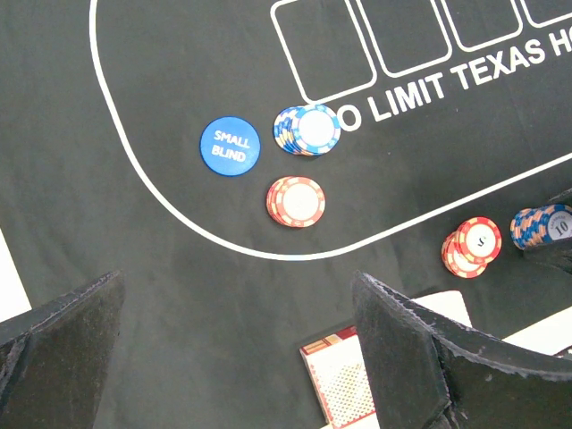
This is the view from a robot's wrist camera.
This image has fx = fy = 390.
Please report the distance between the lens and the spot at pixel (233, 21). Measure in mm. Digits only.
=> 319
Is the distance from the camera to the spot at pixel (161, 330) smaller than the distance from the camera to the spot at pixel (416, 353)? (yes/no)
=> No
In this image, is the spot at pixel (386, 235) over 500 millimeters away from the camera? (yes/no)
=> No
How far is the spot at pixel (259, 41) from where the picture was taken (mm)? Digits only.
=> 323
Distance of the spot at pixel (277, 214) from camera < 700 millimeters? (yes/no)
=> Yes
